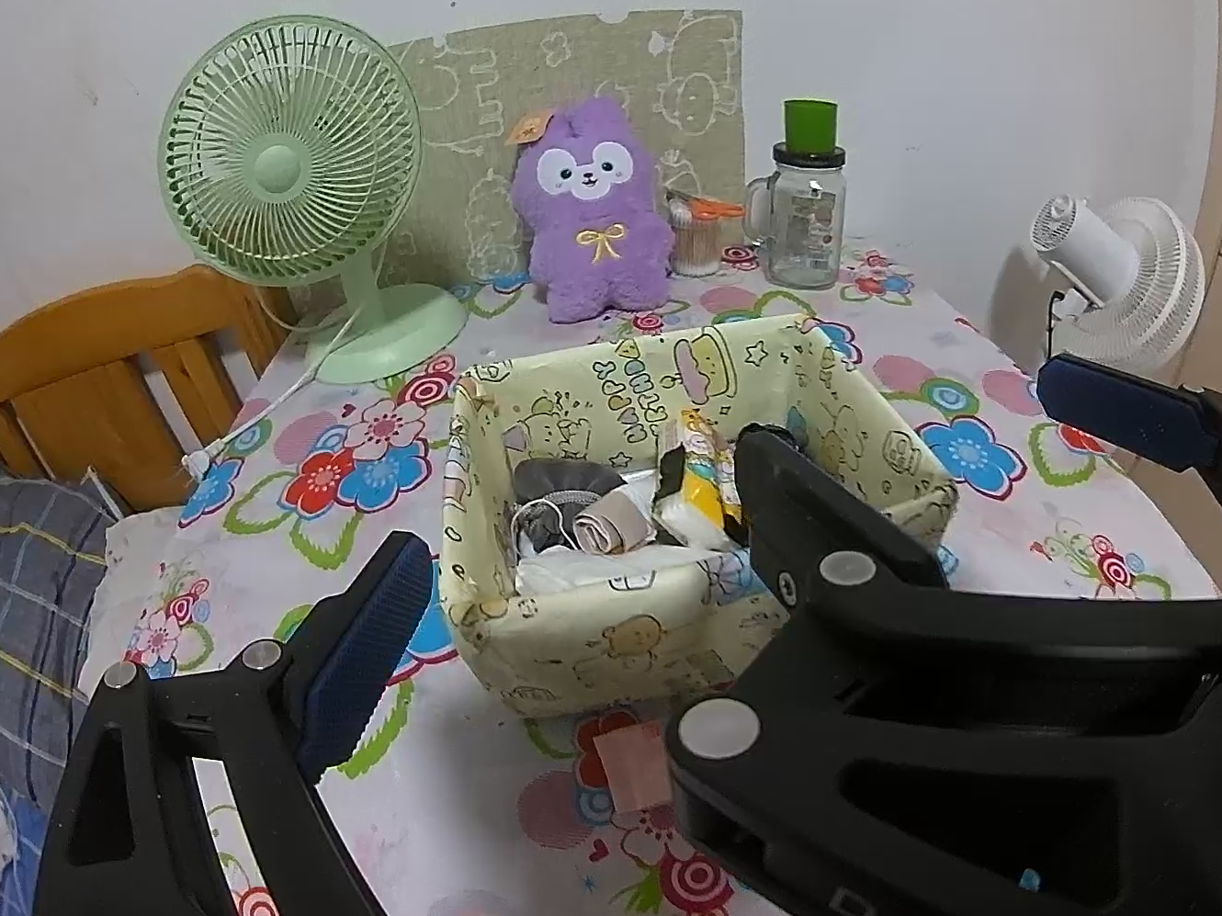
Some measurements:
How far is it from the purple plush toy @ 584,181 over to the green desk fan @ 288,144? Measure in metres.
Best guess: 0.27 m.
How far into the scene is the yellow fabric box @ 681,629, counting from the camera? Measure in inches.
It's about 7 in away.
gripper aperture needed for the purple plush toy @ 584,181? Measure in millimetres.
Around 119 mm across.
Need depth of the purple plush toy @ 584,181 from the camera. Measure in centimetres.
Estimated at 49 cm.
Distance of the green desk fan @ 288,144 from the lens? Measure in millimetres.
Depth: 309 mm.
